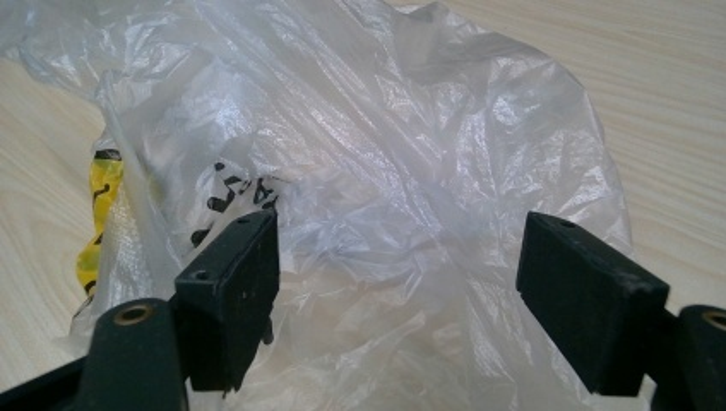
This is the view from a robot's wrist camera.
In this image, the depth of point x=588, y=365 is roughly 7.3 cm.
Of point x=367, y=295 and point x=612, y=333, the more remote from the camera is point x=367, y=295.
The distance from point x=677, y=331 to point x=588, y=365 is 1.7 cm.
The depth at point x=677, y=331 is 6.2 cm.
